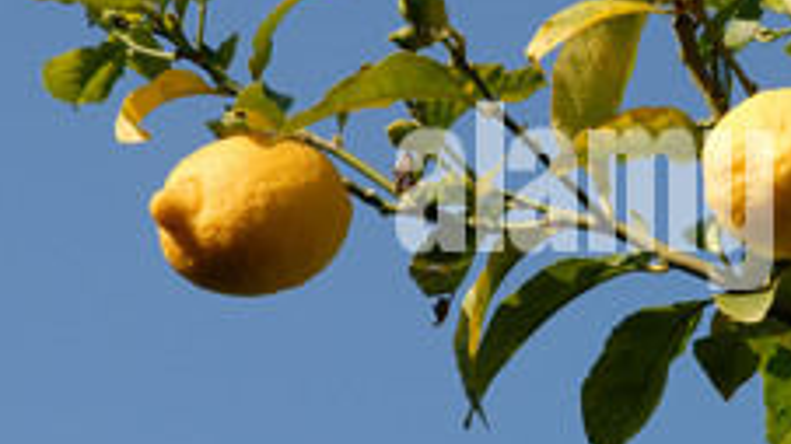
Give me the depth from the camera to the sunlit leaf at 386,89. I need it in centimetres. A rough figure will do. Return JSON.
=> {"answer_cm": 115}
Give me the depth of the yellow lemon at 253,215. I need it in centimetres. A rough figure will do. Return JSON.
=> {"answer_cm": 117}
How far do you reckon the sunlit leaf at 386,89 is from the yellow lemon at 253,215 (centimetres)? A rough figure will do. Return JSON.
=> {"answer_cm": 9}
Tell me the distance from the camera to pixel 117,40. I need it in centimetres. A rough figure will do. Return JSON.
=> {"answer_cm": 126}
